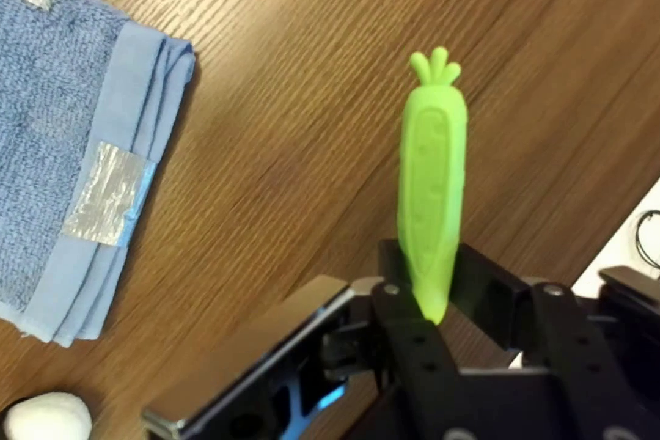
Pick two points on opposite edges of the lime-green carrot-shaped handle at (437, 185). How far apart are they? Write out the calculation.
True span ≈ 2.1 cm
Edge pixels: (399, 183), (464, 187)
Span in pixels = sqrt((464 - 399)^2 + (187 - 183)^2) = 65 px
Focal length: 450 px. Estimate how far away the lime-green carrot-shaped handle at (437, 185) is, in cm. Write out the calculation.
Depth = focal length * true span / span in pixels = 450 * 2.1 / 65 = 14.5 cm
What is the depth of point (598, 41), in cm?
27.8
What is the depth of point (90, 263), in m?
0.224
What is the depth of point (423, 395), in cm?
7.8
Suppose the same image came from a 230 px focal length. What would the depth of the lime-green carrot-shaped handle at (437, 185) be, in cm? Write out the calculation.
Depth = focal length * true span / span in pixels = 230 * 2.1 / 65 = 7.4 cm
